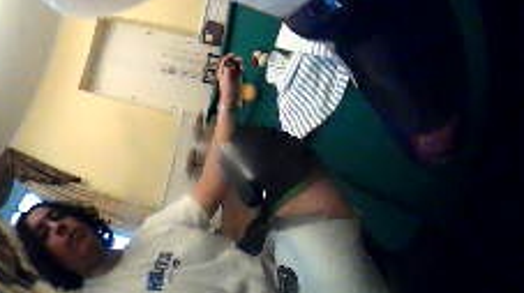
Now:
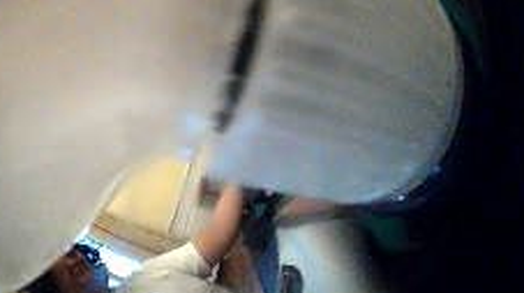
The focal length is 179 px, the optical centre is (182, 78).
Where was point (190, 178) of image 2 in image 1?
[179, 152]
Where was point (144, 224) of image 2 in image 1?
[138, 201]
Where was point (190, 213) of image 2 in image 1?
[182, 186]
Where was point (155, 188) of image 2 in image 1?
[146, 164]
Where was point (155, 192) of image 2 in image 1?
[147, 168]
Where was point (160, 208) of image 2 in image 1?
[152, 184]
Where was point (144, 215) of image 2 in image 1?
[138, 192]
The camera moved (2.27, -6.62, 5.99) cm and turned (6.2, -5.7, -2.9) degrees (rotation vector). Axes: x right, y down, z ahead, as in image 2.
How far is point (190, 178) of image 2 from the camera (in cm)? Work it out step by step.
Same point in image 1: (179, 152)
Lens distortion: too large to triangulate
Depth by eye ~ 259.7 cm
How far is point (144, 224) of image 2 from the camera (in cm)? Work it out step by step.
Same point in image 1: (138, 201)
Lens distortion: too large to triangulate
Depth by eye ~ 207.5 cm
